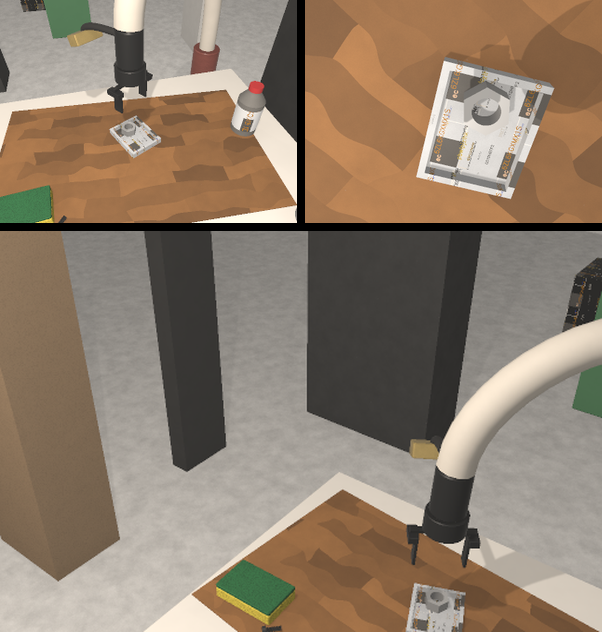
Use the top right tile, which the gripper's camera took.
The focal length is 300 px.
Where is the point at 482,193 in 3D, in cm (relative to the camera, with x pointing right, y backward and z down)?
(2.5, -26.7, 7.2)

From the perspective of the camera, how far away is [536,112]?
0.731 ft

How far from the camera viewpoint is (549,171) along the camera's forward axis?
0.256 metres

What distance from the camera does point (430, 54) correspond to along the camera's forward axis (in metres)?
0.222

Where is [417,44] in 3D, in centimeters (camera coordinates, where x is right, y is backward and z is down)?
(-2.6, -22.0, -4.9)

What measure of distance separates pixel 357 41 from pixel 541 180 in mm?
186

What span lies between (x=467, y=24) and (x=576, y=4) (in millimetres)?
75

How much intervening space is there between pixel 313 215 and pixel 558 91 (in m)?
0.244

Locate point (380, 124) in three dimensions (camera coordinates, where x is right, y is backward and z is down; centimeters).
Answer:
(-5.9, -24.5, 1.0)

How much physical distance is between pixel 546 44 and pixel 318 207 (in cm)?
24.2

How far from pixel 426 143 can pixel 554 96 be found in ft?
0.339

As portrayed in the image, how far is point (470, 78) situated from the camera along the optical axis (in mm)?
225

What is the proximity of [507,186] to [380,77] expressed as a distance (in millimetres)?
133

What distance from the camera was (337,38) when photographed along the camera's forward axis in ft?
0.721

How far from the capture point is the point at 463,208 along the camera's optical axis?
27.4 centimetres

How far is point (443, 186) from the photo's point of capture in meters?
0.266

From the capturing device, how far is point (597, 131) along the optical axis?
0.241 metres

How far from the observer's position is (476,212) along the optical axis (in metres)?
0.275
